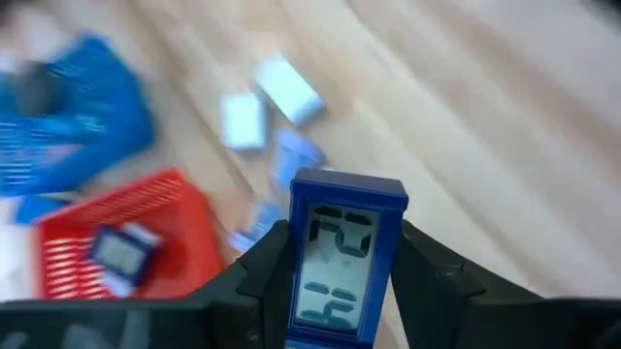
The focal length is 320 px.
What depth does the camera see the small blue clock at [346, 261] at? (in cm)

I'd estimate 9.2 cm.

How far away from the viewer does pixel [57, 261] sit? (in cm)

26.6 cm or so.

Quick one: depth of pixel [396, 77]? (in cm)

Depth: 27.6 cm.

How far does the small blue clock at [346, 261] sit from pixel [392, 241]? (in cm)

1.4 cm or so.

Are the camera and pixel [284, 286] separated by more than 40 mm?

Yes.

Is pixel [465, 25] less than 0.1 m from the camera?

No.

